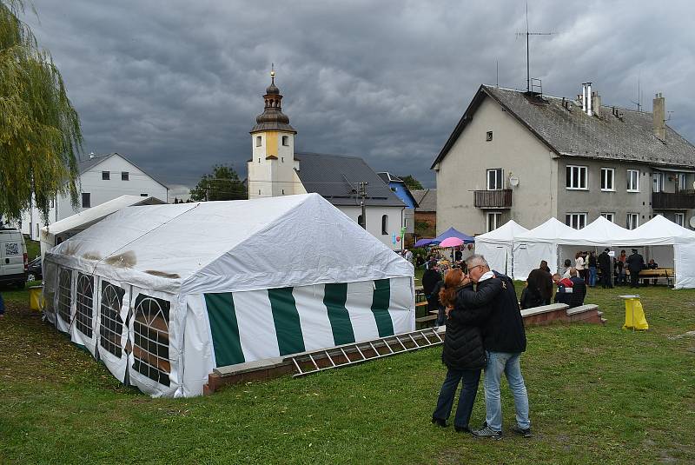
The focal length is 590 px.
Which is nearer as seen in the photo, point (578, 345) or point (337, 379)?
point (337, 379)

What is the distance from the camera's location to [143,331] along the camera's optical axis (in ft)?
31.1

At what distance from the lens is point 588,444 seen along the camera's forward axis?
225 inches

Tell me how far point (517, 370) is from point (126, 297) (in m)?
6.95

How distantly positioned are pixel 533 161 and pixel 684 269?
1111cm

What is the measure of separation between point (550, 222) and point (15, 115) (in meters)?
20.9

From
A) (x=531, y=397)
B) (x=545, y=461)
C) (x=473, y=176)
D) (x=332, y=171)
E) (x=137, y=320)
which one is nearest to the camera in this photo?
(x=545, y=461)

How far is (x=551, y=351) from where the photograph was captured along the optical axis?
990cm

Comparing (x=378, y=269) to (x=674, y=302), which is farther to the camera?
(x=674, y=302)

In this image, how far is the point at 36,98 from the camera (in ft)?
41.4

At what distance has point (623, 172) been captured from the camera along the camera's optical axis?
3381cm

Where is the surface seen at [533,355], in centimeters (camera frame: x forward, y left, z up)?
(962, -303, -199)

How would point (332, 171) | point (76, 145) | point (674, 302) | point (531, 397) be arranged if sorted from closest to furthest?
point (531, 397) < point (76, 145) < point (674, 302) < point (332, 171)

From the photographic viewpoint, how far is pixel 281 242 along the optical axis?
991 cm

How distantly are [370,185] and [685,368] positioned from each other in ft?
176

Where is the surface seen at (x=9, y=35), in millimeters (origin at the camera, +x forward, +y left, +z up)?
(13391, 7638, 4463)

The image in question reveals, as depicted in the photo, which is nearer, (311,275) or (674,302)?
(311,275)

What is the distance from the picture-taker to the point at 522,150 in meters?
32.2

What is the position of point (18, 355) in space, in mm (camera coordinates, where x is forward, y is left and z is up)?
(10836, 6022, -2259)

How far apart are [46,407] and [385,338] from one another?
5.22 meters

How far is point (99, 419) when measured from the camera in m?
6.74

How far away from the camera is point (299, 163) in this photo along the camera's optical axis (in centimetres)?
6106

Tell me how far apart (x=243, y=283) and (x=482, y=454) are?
4880 millimetres
